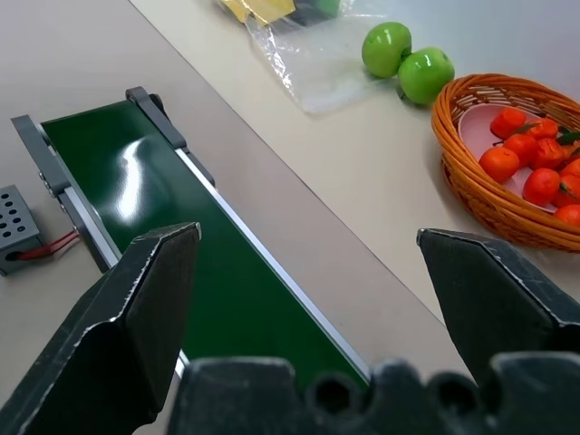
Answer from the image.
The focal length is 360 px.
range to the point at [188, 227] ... 3.7 inches
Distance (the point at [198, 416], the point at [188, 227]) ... 2.2 inches
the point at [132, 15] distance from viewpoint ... 21.0 inches
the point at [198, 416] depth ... 1.7 inches
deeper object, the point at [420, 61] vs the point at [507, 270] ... the point at [420, 61]
